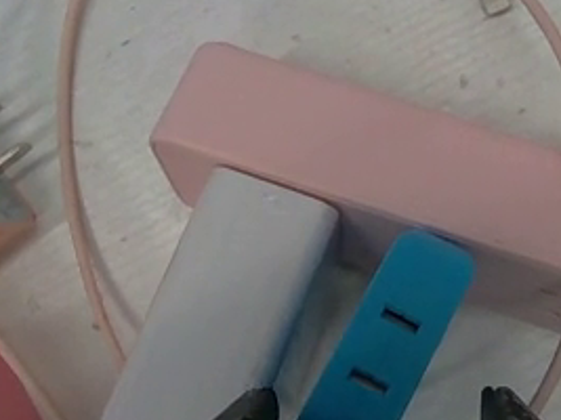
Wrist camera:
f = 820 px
**From the camera's point of view, is the surface at (366, 106) or the surface at (49, 185) farther away?**
The surface at (49, 185).

**At what distance from the camera does the surface at (112, 410) appear, in cm? Roughly is fine.**
I'd say 15 centimetres.

**depth of the surface at (11, 53)
(Unit: cm) Roughly is fine.**
About 23 centimetres.

**The surface at (160, 393) from the surface at (85, 391), distance, in cm? Roughly is fine.**
I'd say 9 centimetres.

**What distance separates the surface at (85, 391) from the camera, in cm? Roughly is fine.**
24 centimetres.

